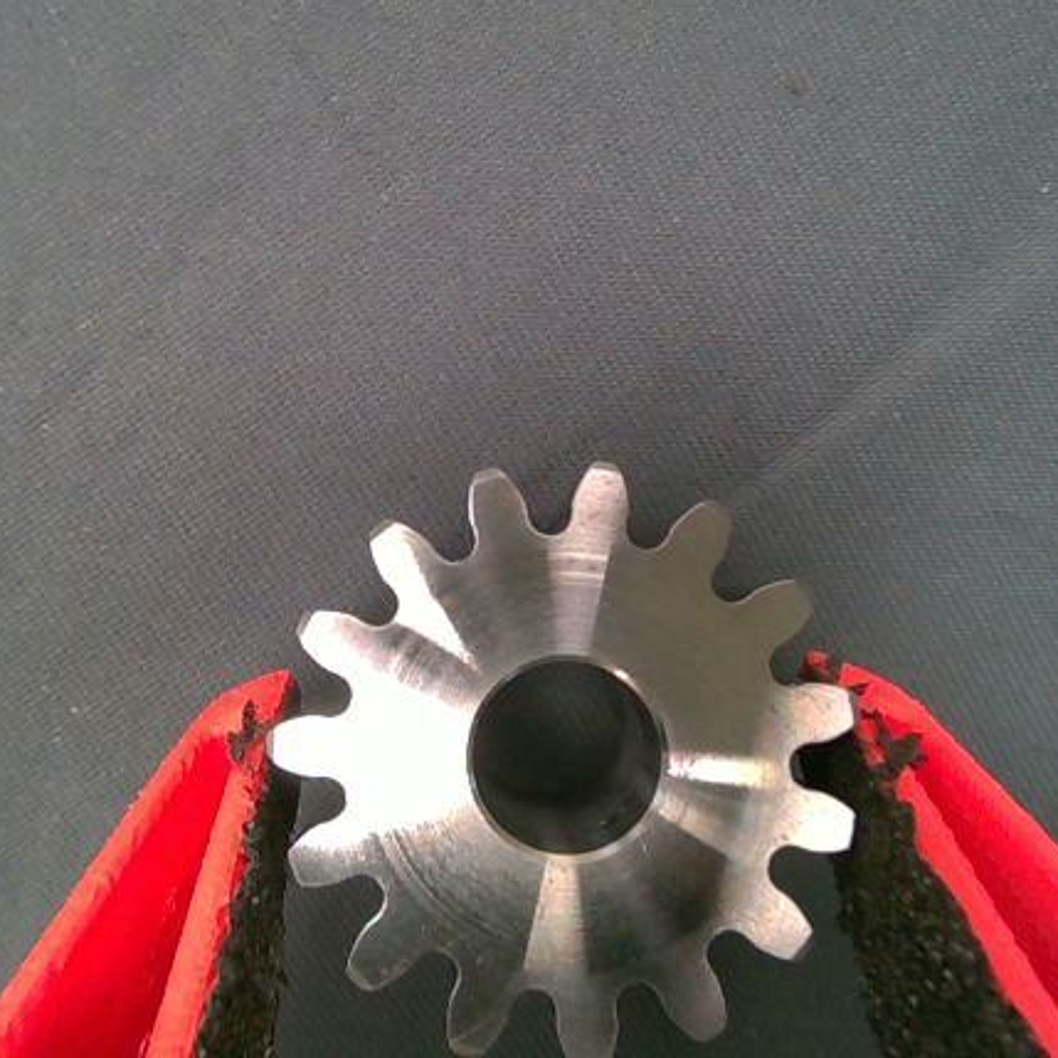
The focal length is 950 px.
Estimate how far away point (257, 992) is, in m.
0.070
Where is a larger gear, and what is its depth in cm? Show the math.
Position in the image: (583, 879)
Endpoints: (277, 760), (790, 760)
Size in the image = 790 - 277 = 513 px
True size ≈ 4.2 cm
Depth = focal length × true size / size in the image = 950 × 4.2 / 513 = 7.8 cm
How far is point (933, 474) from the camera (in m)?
0.116
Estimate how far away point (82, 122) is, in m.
0.110
